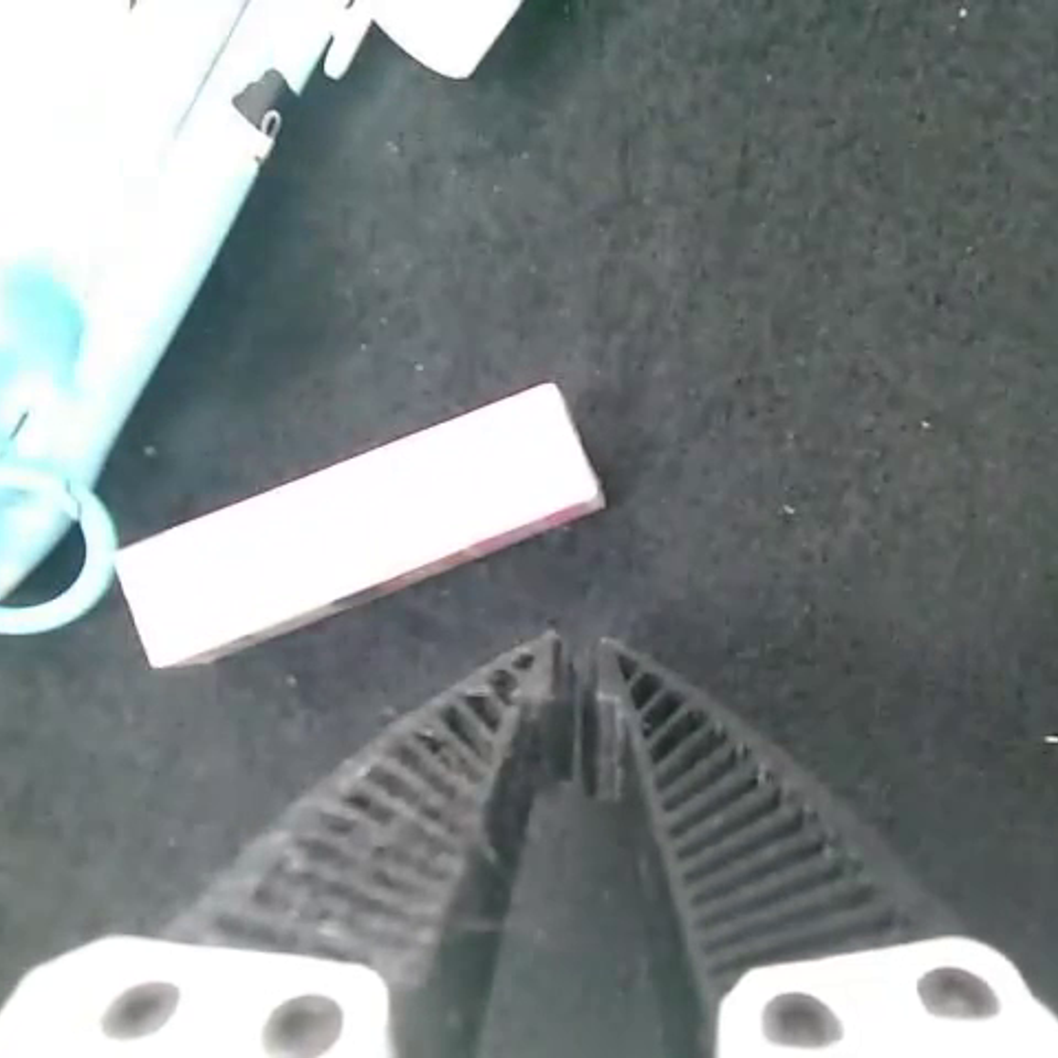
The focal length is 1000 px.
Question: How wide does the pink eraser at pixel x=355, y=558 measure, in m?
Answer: About 0.022 meters, judging by the image.

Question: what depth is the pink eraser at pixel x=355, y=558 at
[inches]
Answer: I'd estimate 6.1 inches.

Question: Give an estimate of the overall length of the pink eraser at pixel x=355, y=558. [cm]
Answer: Approximately 7.5 centimeters.

